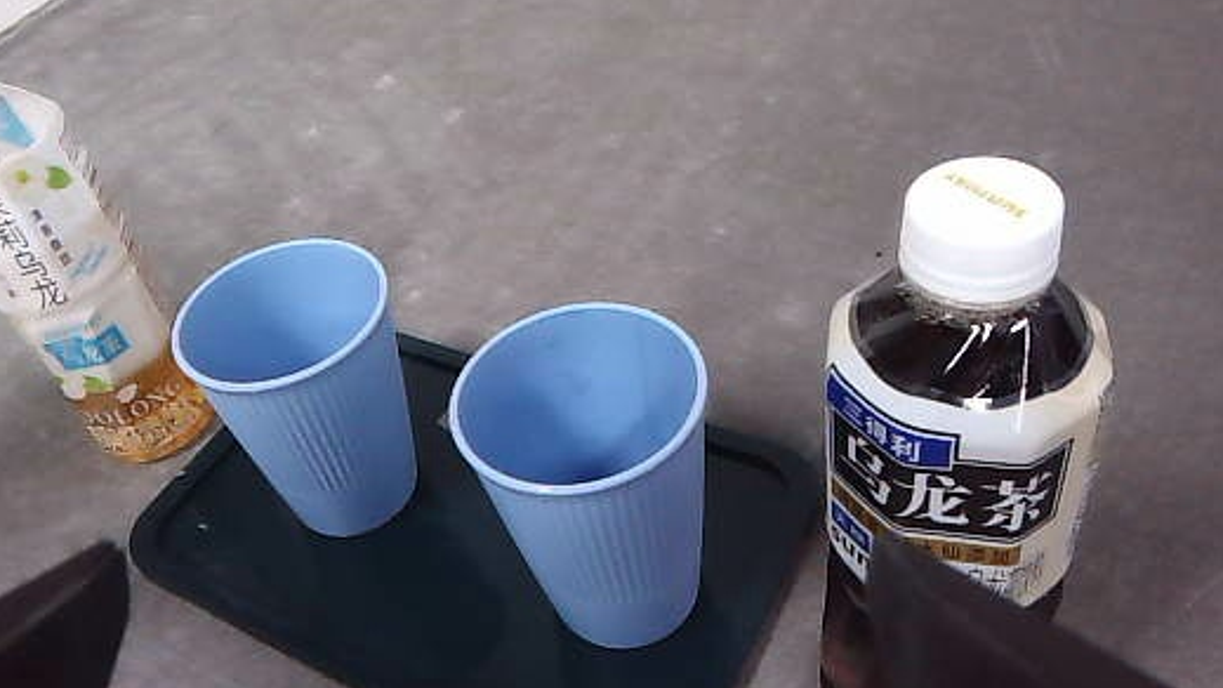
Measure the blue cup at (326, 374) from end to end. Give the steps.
Real size ≈ 12.0 cm
Edges: (238, 260), (413, 488)
Size in pixels = √((413 - 238)² + (488 - 260)²) = 287 px
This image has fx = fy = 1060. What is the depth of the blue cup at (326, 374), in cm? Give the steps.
Depth = focal length · real size / size in pixels = 1060 · 12.0 / 287 = 44.3 cm
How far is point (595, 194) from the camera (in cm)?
59.5
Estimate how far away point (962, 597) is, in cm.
10.4
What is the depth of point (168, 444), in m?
0.507
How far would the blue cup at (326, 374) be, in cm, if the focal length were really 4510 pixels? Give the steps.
Depth = focal length · real size / size in pixels = 4510 · 12.0 / 287 = 188.6 cm
